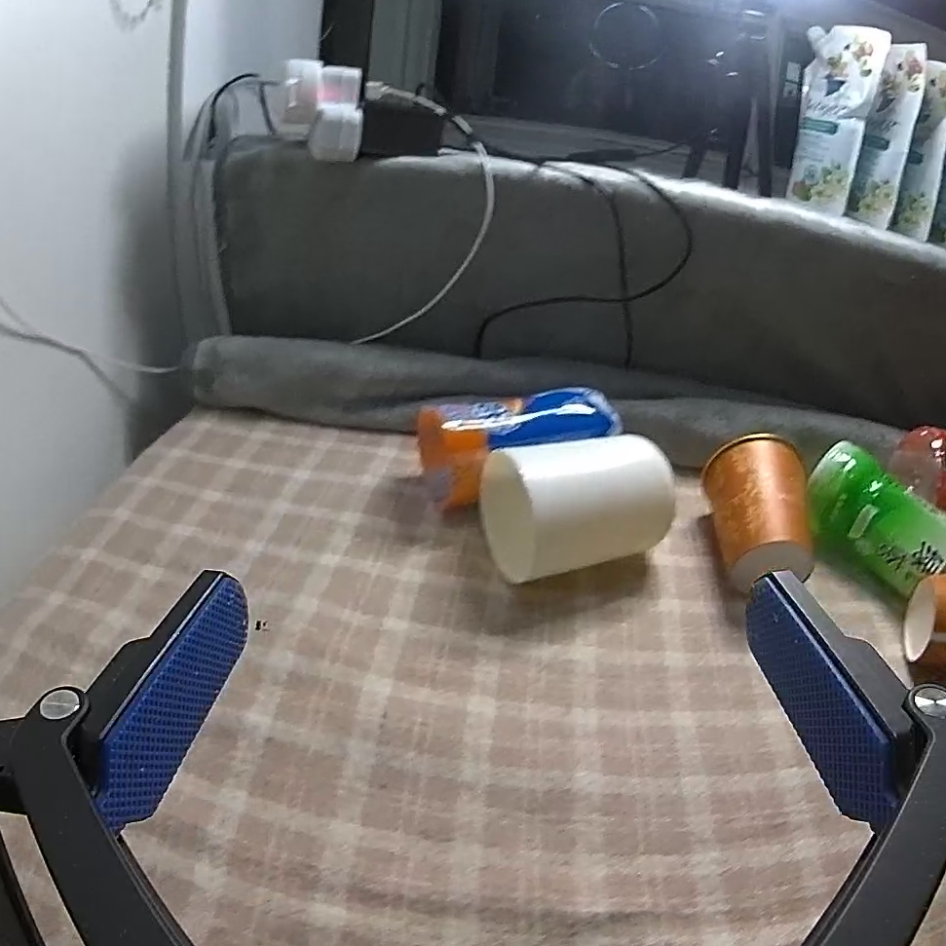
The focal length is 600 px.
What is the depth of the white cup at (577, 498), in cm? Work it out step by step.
Real size ≈ 6.8 cm
Edge pixels: (565, 443), (592, 564)
Size in the image = √((592 − 565)² + (564 − 443)²) = 124 px
Depth = focal length × real size / size in the image = 600 × 6.8 / 124 = 32.9 cm
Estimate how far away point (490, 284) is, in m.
0.455
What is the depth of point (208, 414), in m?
0.445
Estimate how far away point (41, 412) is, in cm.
33.1
